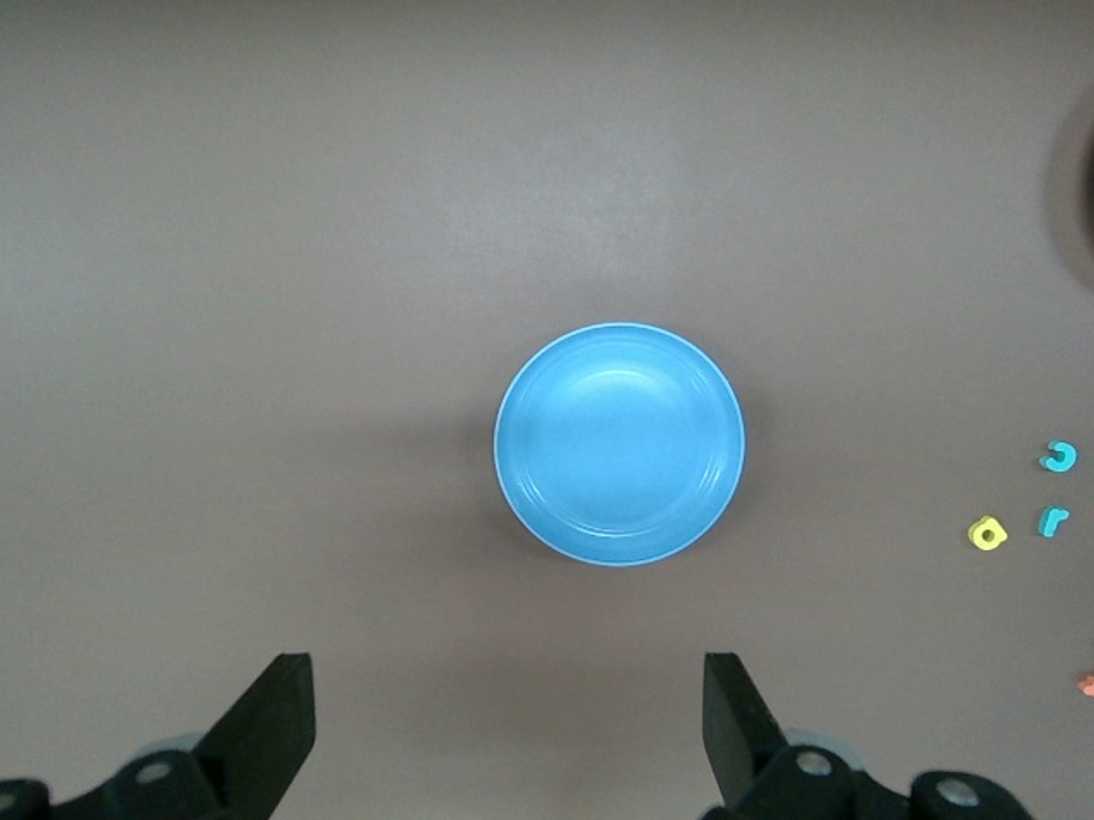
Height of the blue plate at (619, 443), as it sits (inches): 0.9
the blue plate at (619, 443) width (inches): 7.7
